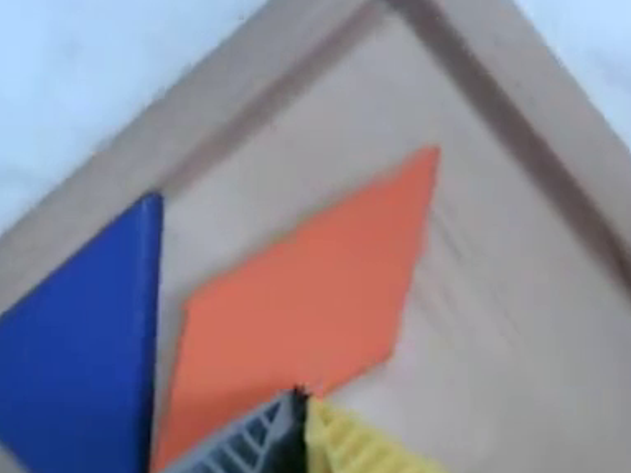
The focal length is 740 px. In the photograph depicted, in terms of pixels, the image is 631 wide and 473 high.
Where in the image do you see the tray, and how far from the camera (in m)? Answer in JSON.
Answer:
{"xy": [613, 203], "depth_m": 0.122}

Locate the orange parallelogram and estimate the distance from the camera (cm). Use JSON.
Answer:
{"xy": [308, 292], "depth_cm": 13.0}

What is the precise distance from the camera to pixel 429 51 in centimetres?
12.8

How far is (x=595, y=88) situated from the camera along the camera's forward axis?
12.8 cm

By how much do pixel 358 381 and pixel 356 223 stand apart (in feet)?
0.09

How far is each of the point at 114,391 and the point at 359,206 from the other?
5.3 cm

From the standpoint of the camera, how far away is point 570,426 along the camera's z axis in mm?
131

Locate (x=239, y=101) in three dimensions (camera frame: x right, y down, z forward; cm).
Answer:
(-1.3, -2.2, 12.7)

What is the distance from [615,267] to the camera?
4.99 inches

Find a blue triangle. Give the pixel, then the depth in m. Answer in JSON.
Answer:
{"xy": [71, 366], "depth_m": 0.130}

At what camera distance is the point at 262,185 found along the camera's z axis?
0.13 metres

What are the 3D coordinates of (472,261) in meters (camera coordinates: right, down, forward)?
(0.028, 0.004, 0.130)

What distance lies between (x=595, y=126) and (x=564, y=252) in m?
0.02

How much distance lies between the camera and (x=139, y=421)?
0.13 metres

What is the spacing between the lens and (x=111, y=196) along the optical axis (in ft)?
0.42

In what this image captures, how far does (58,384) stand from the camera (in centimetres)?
13.0
